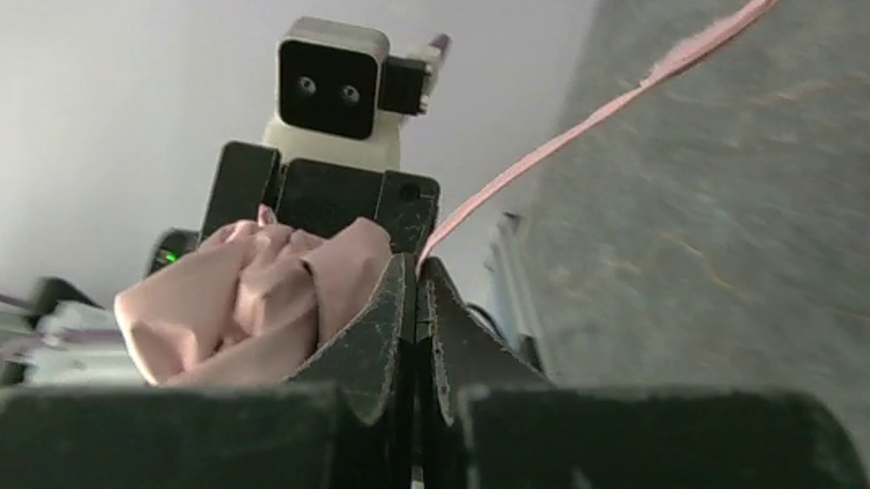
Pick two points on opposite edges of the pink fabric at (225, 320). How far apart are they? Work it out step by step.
Actual size ~ 7.2 cm
Edge pixels: (143, 373), (376, 224)
Size in pixels = sqrt((376 - 143)**2 + (373 - 224)**2) = 277 px
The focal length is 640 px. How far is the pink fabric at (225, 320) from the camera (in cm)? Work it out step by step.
Depth = focal length * actual size / size in pixels = 640 * 7.2 / 277 = 16.6 cm
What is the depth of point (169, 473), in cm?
3.1
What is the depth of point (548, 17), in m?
0.657
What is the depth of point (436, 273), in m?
0.131
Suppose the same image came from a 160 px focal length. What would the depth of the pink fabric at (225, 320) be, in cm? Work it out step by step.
Depth = focal length * actual size / size in pixels = 160 * 7.2 / 277 = 4.2 cm
